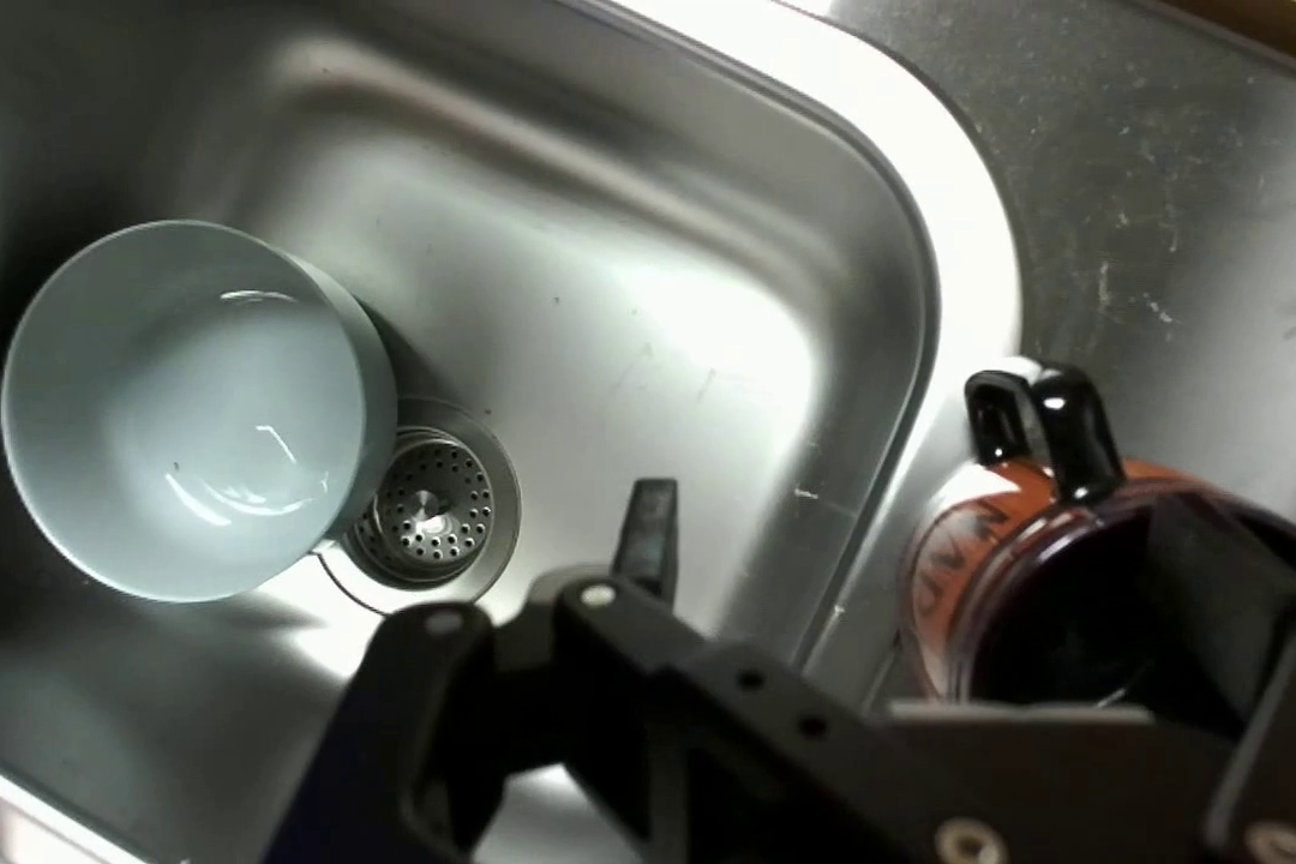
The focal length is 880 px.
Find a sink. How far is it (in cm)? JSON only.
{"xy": [976, 253], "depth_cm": 28.2}
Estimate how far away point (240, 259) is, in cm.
44.0
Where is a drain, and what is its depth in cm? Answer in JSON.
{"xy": [436, 510], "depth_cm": 47.4}
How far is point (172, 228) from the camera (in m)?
0.411
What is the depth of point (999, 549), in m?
0.191
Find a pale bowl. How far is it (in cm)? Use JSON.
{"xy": [185, 421], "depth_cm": 47.8}
